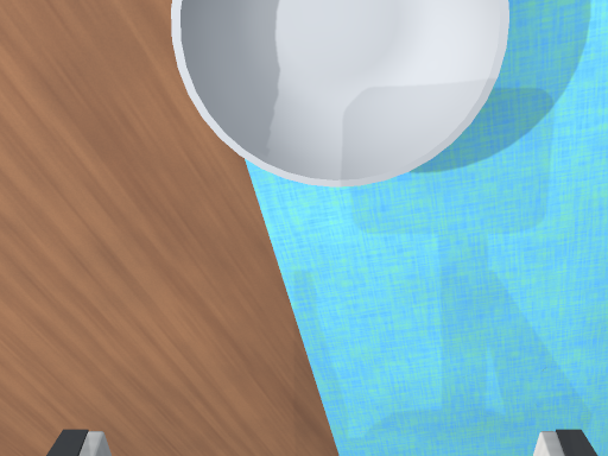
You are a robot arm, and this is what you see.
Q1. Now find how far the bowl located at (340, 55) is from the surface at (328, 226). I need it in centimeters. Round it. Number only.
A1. 8

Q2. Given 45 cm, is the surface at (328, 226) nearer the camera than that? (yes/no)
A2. yes

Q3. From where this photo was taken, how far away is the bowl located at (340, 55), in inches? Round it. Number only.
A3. 9

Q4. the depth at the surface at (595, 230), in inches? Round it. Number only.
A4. 11

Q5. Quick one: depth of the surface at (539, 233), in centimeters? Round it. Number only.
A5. 28

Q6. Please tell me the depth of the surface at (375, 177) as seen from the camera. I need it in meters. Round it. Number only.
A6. 0.24

